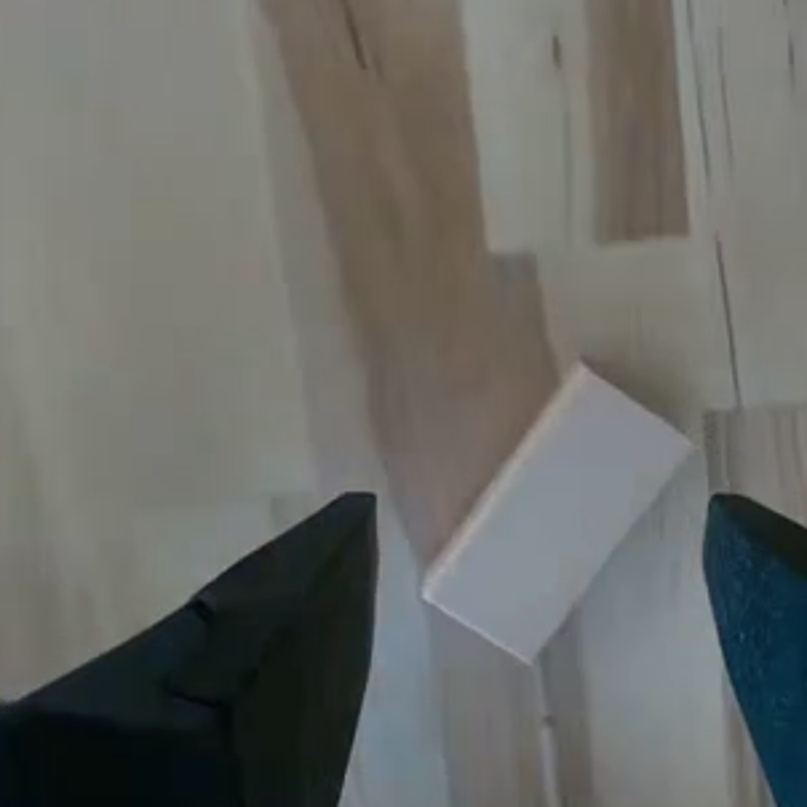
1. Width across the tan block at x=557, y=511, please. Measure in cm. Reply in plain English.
The estimated width of the tan block at x=557, y=511 is 3.0 centimeters.
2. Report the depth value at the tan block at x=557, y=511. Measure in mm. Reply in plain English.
In this image, the depth of the tan block at x=557, y=511 is roughly 185 millimeters.
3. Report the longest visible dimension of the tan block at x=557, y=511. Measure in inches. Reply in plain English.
Judging from the image, the tan block at x=557, y=511 is about 2.4 inches long.
